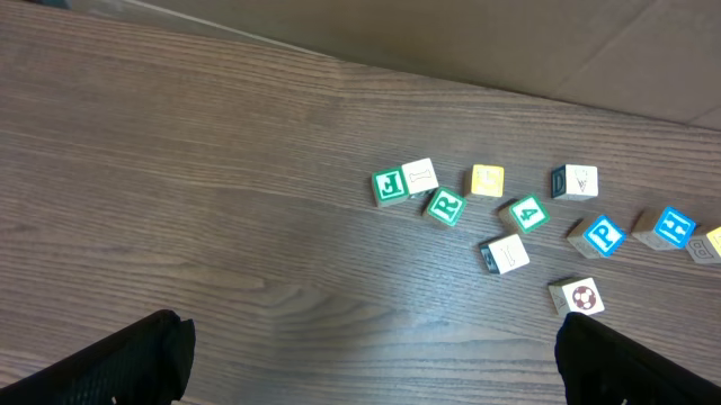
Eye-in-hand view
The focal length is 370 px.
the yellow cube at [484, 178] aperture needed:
3.5 centimeters
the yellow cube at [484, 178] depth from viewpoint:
35.6 centimeters
